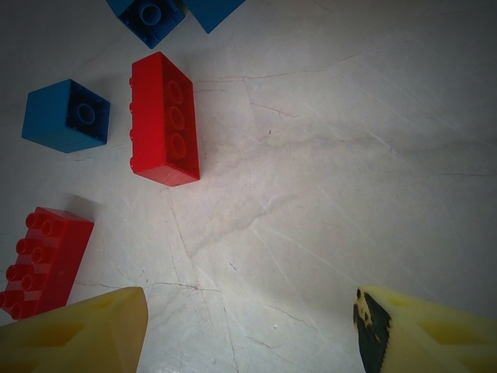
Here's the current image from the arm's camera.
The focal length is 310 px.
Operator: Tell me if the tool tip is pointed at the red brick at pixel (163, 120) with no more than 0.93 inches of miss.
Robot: No
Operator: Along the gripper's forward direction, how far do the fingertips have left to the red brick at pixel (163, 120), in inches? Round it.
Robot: 3 inches
